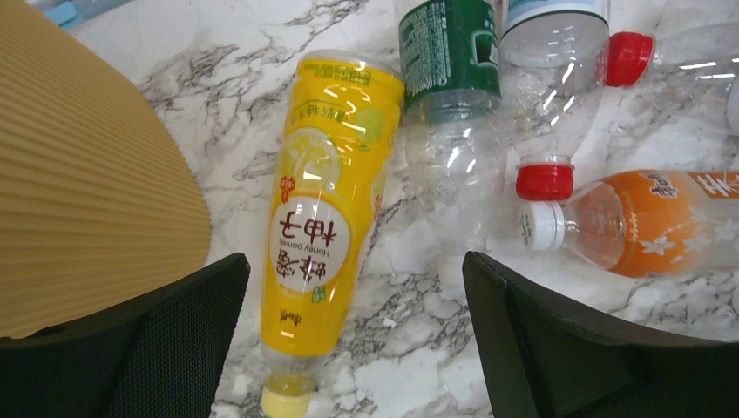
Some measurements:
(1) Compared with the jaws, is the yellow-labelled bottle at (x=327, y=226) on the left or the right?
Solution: I'm going with left.
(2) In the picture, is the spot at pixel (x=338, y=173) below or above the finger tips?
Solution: The spot at pixel (x=338, y=173) appears above the finger tips in the picture.
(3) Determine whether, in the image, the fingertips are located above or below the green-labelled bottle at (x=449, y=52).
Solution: In the image, the fingertips are below the green-labelled bottle at (x=449, y=52).
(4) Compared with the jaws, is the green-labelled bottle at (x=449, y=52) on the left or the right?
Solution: I'm going with right.
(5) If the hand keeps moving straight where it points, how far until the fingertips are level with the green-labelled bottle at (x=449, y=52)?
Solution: 4.9 inches more.
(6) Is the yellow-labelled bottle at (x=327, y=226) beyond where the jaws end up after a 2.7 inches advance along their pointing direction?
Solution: No
